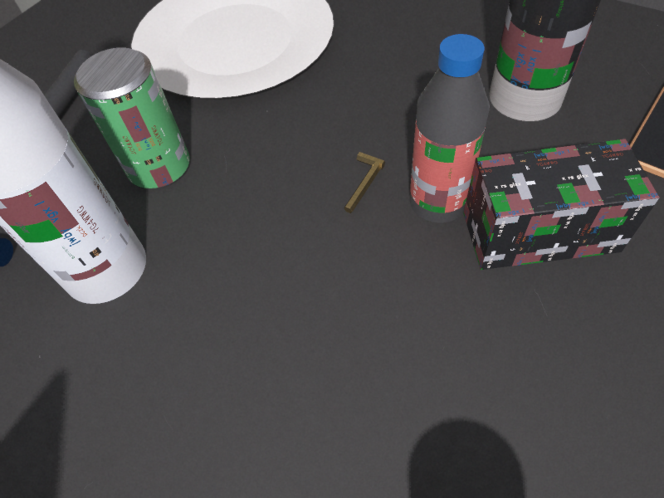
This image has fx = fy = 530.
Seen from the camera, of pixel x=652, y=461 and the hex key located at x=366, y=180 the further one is the hex key located at x=366, y=180.
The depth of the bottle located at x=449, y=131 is 39.5 centimeters.
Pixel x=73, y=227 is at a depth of 38.9 centimeters.
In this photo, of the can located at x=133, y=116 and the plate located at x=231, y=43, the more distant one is the plate.
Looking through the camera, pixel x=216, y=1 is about 70.1 centimeters away.
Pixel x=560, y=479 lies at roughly 36.4 centimeters from the camera.
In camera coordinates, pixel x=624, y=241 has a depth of 44.4 centimeters.
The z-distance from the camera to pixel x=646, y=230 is 46.9 centimeters.
